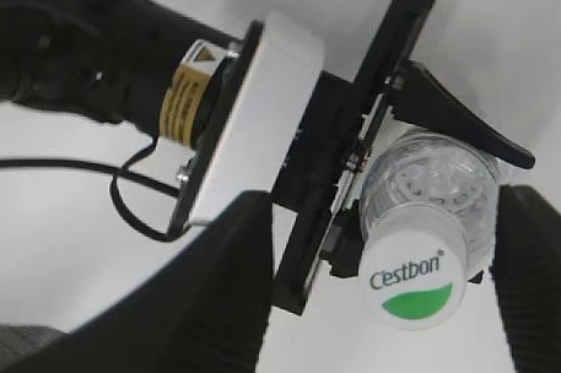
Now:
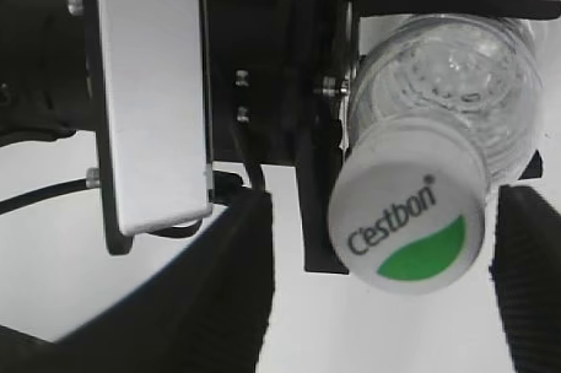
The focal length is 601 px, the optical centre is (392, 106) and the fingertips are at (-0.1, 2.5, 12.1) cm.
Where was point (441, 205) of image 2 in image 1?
[441, 272]
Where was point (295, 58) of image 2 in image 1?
[336, 132]
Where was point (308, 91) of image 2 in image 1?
[337, 160]
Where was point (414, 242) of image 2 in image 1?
[414, 292]
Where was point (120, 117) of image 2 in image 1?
[230, 138]
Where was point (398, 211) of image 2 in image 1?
[412, 267]
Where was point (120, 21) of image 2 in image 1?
[263, 74]
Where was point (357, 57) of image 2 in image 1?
[373, 147]
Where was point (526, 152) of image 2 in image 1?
[483, 260]
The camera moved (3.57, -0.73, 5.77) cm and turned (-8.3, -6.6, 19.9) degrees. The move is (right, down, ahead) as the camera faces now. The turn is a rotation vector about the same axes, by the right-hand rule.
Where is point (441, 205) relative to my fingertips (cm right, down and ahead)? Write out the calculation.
In image 1: (441, 272)
Lens distortion: small
Corrected for the turn = (441, 272) rotated by (8.3, 6.6, -19.9) degrees = (547, 147)
Shift in x = 547 - 441 = 106 px
Pixels from centre = 547 - 392 = 155 px
Depth = (focal length · move right - pixels from centre · move ahead) / shift = (601 · 3.57 - 155 · 5.77) / 106 = (2145.57 - 894.35) / 106 = 1251.22 / 106 = 11.8 cm
Right of the camera = (x - centre x) · depth / focal length = (441 - 392) · 11.8 / 601 = 1.0 cm
Down from the camera = (y - centre y) · depth / focal length = (205 - 106) · 11.8 / 601 = 1.9 cm
From the fingertips = (right, down, depth) - fingertips = (1.0, 1.9, 11.8) - (-0.1, 2.5, 12.1) = (1.1, -0.6, -0.3) cm
Between the fingers? yes
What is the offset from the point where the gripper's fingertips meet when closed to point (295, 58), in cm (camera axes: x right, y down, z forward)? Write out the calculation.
In image 1: (336, 132)
Lens distortion: small
Corrected for the turn = (336, 132) rotated by (8.3, 6.6, -19.9) degrees = (401, 52)
Shift in x = 401 - 295 = 106 px
Pixels from centre = 401 - 392 = 9 px
Depth = (focal length · move right - pixels from centre · move ahead) / shift = (601 · 3.57 - 9 · 5.77) / 106 = (2145.57 - 51.93) / 106 = 2093.64 / 106 = 19.8 cm
Right of the camera = (x - centre x) · depth / focal length = (295 - 392) · 19.8 / 601 = -3.2 cm
Down from the camera = (y - centre y) · depth / focal length = (58 - 106) · 19.8 / 601 = -1.6 cm
From the fingertips = (right, down, depth) - fingertips = (-3.2, -1.6, 19.8) - (-0.1, 2.5, 12.1) = (-3.1, -4.1, 7.7) cm
Between the fingers? no
